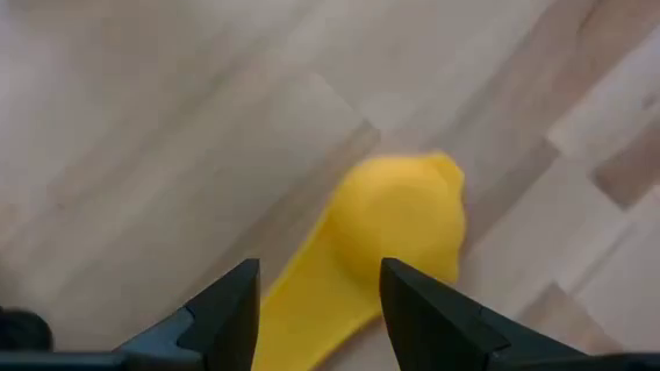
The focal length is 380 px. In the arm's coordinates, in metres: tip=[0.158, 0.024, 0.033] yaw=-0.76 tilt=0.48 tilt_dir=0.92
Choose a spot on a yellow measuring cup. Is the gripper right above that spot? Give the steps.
Yellow measuring cup: pixel (393, 218)
Spot straight below the gripper: (322, 272)
Gap right in the image ≈ 0.025 m
Gap up in the image ≈ 0.020 m
Image right, in the arm's axes = (cos(yaw), sin(yaw)) = (cos(-0.76), sin(-0.76)) = (0.725, -0.689)
Image up, in the arm's axes = (-sin(yaw), cos(yaw)) = (0.689, 0.725)
Move = gap right · image right + gap up · image up = 0.025 · (0.725, -0.689) + 0.020 · (0.689, 0.725) = (0.032, -0.003) m
Target = tip + move = (0.158, 0.024) + (0.032, -0.003) = (0.190, 0.021) m
Length of the move = √(0.032² + (-0.003)²) = 0.032 m
Lined up (within 0.02 m)? 0.032 ≥ 0.02, so no
